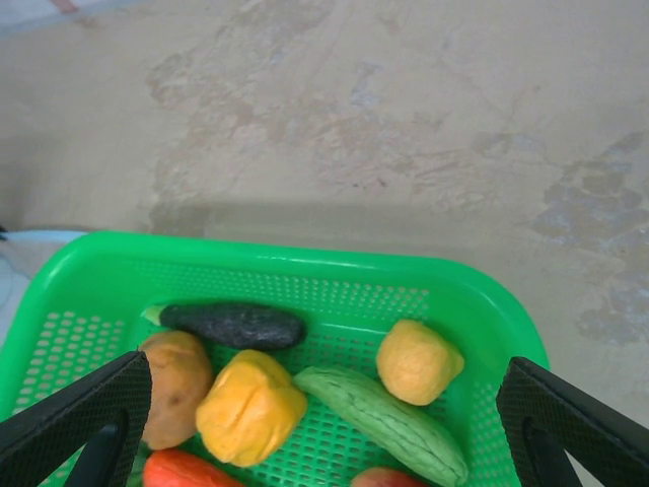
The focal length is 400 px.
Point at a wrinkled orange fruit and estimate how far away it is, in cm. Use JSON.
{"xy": [418, 364], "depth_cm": 26.1}
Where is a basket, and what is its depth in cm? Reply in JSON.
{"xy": [79, 319], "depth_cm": 34.1}
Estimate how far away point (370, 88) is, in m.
0.407
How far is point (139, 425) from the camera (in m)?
0.092
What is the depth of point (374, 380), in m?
0.294
